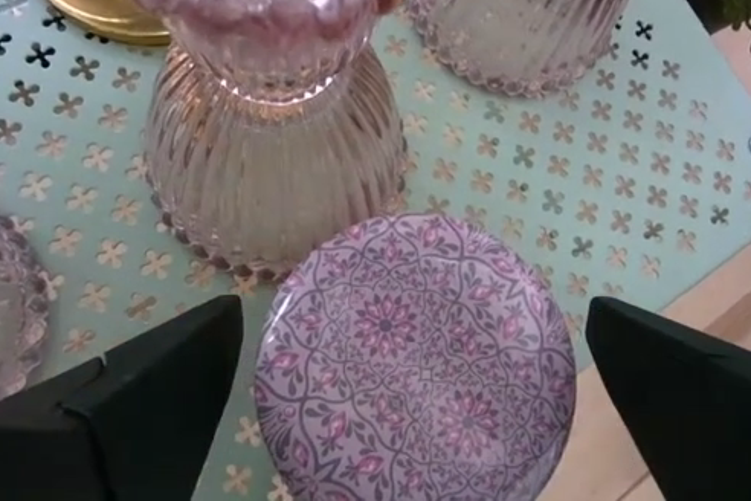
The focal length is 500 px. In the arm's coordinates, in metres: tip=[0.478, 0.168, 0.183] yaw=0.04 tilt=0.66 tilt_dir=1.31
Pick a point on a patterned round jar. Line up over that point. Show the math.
Patterned round jar: pixel (415, 379)
Where the gripper would land: (419, 316)
Gap right in the picture ≈ -0.008 m
Gap up in the picture ≈ -0.013 m
Picture right, in the arm's axes = (cos(yaw), sin(yaw)) = (cos(0.04), sin(0.04)) = (0.999, 0.040)
Picture up, in the arm's axes = (-sin(yaw), cos(yaw)) = (-0.040, 0.999)
Move = gap right × picture right + gap up × picture up = -0.008 × (0.999, 0.040) + (-0.013) × (-0.040, 0.999) = (-0.007, -0.013) m
Goal = tip + move = (0.478, 0.168) + (-0.007, -0.013) = (0.471, 0.155) m
Distance to move = √((-0.007)² + (-0.013)²) = 0.015 m
Already lined up (within 0.02 m)? 0.015 < 0.02, so yes
